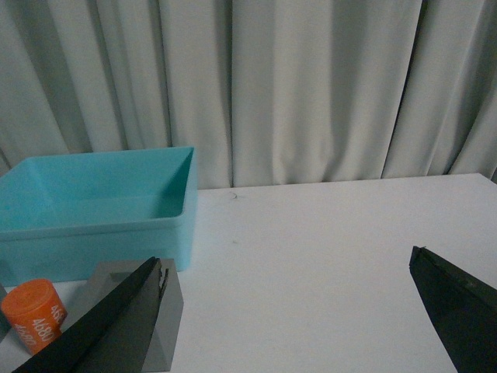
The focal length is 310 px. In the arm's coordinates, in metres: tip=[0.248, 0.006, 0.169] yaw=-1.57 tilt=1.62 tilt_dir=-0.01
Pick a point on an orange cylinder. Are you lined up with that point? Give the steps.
Orange cylinder: pixel (33, 308)
Where the gripper would land if lowered vertically: below the image
Offset right in the image ≈ -0.234 m
Offset up in the image ≈ 0.142 m
Image right, in the arm's axes = (cos(yaw), sin(yaw)) = (cos(-1.57), sin(-1.57)) = (0.001, -1.000)
Image up, in the arm's axes = (-sin(yaw), cos(yaw)) = (1.000, 0.001)
Move = offset right * image right + offset up * image up = -0.234 * (0.001, -1.000) + 0.142 * (1.000, 0.001) = (0.142, 0.234) m
Goal = tip + move = (0.248, 0.006) + (0.142, 0.234) = (0.390, 0.240) m
Distance to move = sqrt(0.142^2 + 0.234^2) = 0.274 m
Lined up (within 0.02 m)? 0.274 >= 0.02, so no
